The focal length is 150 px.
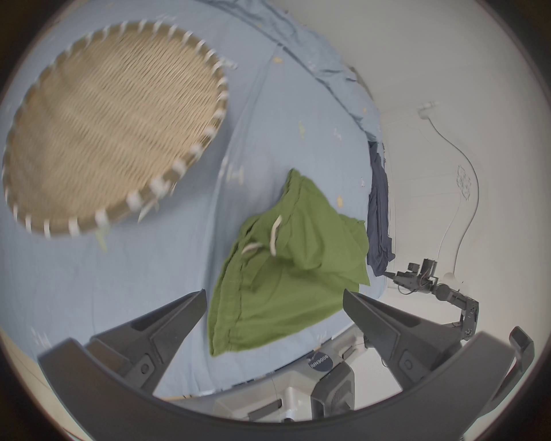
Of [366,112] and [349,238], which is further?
[366,112]

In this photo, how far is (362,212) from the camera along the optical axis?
1.756 ft

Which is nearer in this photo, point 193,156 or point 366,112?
point 193,156

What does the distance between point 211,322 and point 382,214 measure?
2.970 ft

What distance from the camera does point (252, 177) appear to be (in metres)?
0.23

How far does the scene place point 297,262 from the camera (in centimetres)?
23.8

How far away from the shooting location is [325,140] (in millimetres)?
392

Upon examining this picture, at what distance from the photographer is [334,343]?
15.18 inches

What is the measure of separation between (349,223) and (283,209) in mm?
259

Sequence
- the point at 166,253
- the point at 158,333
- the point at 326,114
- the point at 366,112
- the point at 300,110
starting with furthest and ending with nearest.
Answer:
the point at 366,112
the point at 326,114
the point at 300,110
the point at 166,253
the point at 158,333

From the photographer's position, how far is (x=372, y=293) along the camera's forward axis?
2.103 ft

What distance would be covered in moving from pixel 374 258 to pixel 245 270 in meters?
0.67

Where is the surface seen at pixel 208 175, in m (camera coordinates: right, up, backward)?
(-0.092, 0.063, -0.190)

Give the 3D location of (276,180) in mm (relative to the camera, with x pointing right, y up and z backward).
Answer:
(3, 73, -268)

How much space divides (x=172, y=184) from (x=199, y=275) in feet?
0.41

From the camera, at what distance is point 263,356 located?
8.87 inches

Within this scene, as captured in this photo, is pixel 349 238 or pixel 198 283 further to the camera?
pixel 349 238

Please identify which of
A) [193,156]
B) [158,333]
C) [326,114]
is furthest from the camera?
[326,114]

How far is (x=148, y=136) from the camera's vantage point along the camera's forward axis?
5.21 inches

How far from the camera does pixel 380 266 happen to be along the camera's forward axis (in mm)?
652

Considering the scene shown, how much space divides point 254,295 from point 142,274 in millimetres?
150

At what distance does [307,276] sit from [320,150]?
1.030ft

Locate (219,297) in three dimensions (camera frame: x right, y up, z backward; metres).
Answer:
(-0.071, -0.098, -0.171)
